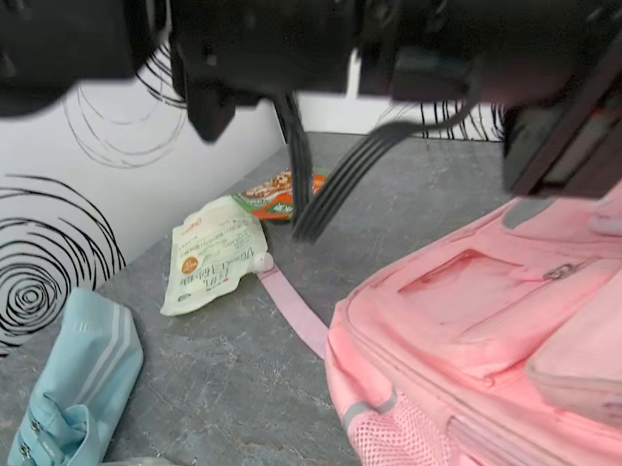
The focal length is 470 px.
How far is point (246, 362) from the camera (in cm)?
45.9
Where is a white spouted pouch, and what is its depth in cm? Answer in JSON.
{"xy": [217, 240], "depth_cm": 63.1}
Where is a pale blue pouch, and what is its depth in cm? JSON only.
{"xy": [85, 383], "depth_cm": 43.3}
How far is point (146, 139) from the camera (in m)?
0.757
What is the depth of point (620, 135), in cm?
12.7
